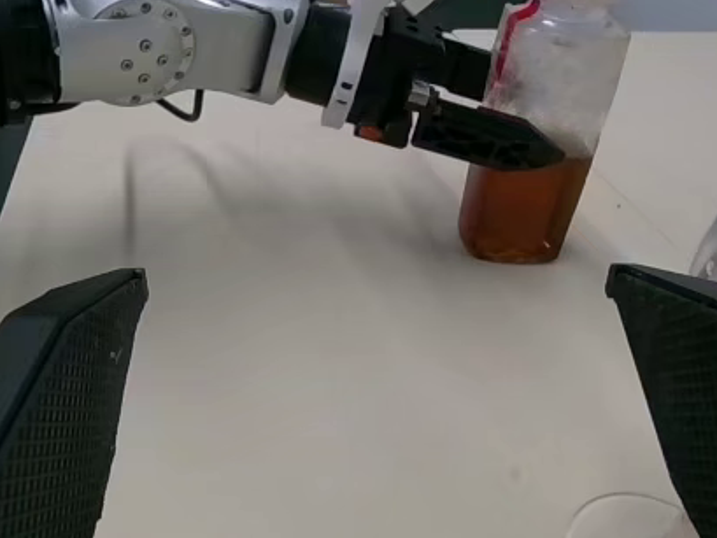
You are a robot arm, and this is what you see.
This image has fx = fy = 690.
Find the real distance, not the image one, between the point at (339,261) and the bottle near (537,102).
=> approximately 12.7cm
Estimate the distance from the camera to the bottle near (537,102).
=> approximately 32.8cm
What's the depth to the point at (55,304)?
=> approximately 8.1cm
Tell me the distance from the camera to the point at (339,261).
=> approximately 36.9cm
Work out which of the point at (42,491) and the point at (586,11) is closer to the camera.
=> the point at (42,491)
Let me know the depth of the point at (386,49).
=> approximately 32.6cm
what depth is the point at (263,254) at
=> approximately 36.6cm
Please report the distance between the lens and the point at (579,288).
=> approximately 37.4cm
